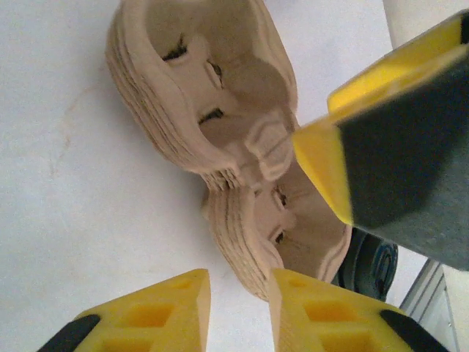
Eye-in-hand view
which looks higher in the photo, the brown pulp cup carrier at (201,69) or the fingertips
the brown pulp cup carrier at (201,69)

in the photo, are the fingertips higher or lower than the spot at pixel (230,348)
higher

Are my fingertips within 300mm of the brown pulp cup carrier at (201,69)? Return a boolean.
true

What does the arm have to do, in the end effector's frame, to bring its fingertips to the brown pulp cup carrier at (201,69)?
left by 26mm, up by 52mm, forward by 140mm

